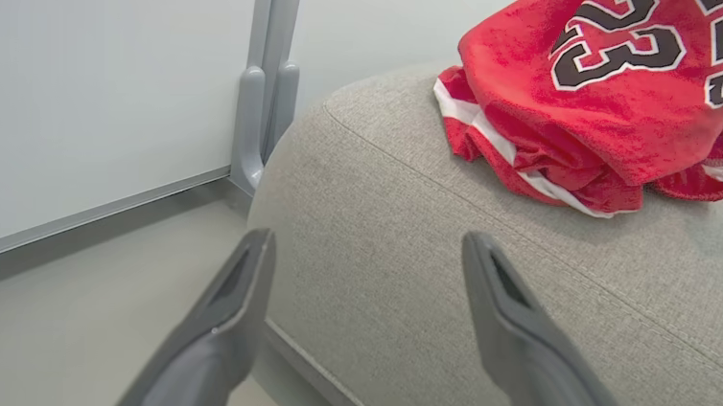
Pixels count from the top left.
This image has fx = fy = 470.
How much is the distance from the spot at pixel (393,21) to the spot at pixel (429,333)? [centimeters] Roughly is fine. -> 66
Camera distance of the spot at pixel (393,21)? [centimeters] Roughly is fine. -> 85
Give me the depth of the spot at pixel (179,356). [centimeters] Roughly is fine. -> 7
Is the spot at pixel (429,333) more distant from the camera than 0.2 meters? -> Yes.
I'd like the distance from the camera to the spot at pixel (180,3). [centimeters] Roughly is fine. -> 51
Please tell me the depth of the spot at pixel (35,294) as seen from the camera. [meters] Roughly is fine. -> 0.53
